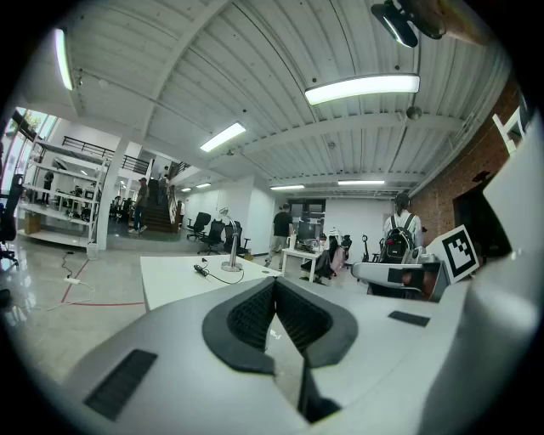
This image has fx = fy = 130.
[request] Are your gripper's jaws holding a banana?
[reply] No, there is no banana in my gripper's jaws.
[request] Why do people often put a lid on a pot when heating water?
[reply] A lid keeps the heat in, so the water boils faster.
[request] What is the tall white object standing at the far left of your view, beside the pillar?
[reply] It is a white shelving unit.
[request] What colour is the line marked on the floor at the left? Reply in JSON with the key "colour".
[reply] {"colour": "red"}
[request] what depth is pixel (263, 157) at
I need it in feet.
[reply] 10.2 feet
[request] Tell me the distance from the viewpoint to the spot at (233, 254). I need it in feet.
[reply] 2.7 feet
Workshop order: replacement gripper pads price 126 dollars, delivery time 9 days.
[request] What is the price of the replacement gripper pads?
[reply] The replacement gripper pads cost 126 dollars.
